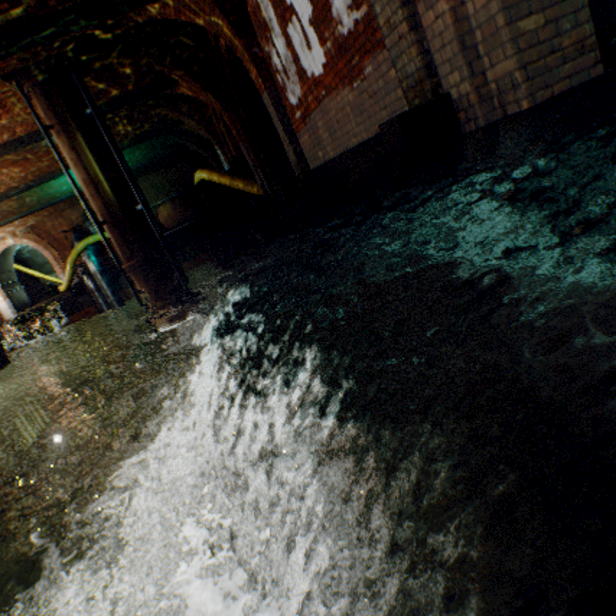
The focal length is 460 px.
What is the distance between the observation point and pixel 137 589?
903cm

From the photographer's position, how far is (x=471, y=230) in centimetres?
263

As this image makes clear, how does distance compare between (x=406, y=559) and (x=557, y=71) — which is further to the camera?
(x=557, y=71)

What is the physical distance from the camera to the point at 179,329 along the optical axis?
10.9 meters

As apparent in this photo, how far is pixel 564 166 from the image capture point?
3016 millimetres

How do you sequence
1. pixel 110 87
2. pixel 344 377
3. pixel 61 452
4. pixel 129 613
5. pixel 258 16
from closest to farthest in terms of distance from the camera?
pixel 344 377
pixel 258 16
pixel 129 613
pixel 110 87
pixel 61 452

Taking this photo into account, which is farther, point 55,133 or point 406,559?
point 55,133

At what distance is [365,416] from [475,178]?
2144mm

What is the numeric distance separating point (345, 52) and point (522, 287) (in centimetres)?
417

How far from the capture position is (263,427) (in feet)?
40.3

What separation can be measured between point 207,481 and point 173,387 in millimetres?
10225

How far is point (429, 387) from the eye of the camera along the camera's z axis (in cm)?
192

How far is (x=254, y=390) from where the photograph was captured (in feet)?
49.1

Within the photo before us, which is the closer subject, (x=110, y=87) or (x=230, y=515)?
(x=230, y=515)

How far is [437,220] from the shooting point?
302 centimetres

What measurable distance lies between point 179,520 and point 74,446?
9.47m

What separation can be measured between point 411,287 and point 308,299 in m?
0.62

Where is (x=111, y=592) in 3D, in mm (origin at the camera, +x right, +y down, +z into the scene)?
(-3970, 5772, 9282)

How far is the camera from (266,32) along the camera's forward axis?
291 inches

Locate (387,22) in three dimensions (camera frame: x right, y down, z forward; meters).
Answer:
(0.65, -2.34, 3.82)

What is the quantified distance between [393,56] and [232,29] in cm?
493

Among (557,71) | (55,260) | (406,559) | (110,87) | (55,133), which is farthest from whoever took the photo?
(55,260)

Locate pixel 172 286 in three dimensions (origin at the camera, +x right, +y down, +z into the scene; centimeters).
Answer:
(-316, -49, 1080)
